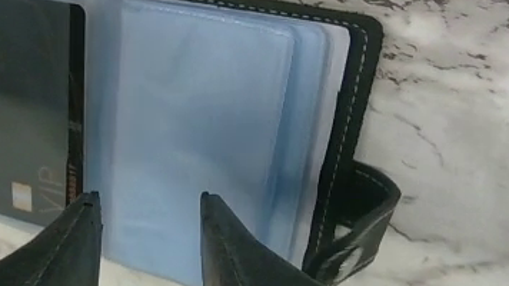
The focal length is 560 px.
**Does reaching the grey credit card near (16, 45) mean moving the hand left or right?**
Relative to the gripper, the grey credit card near (16, 45) is on the left.

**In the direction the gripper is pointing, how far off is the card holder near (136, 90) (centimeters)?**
Measured along the approach axis, the fingertips are short of the card holder near (136, 90) by 4.3 centimeters.

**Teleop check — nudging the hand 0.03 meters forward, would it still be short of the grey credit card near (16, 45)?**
yes

